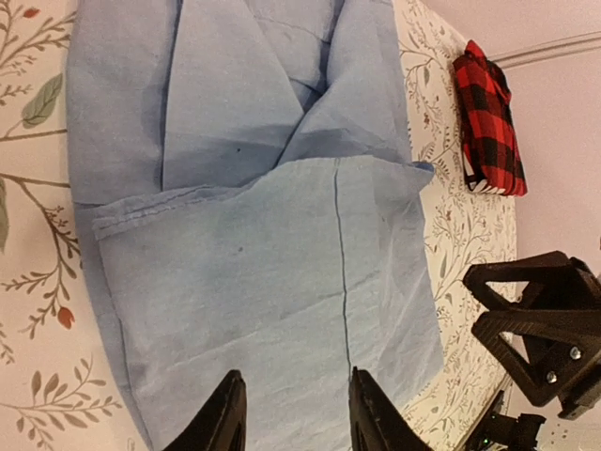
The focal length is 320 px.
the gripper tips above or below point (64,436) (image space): above
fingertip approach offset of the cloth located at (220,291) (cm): 5.8
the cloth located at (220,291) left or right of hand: left
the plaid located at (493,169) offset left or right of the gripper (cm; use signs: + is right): 24.9
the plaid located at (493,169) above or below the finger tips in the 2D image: above
